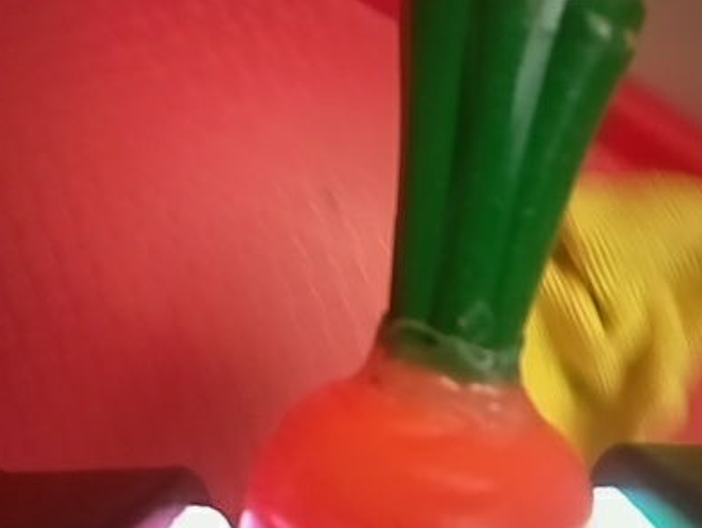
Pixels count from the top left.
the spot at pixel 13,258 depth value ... 17.1cm
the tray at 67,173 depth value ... 17.4cm
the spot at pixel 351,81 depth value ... 19.1cm
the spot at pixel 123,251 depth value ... 17.7cm
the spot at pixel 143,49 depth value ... 17.9cm
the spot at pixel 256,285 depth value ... 18.4cm
